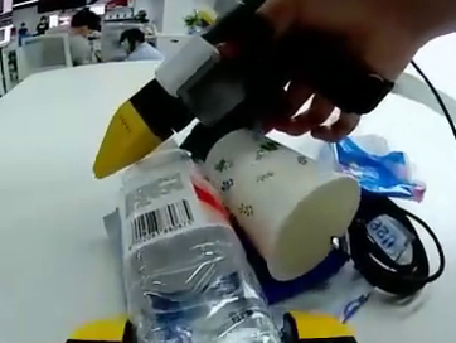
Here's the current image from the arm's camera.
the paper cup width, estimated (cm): 4.9
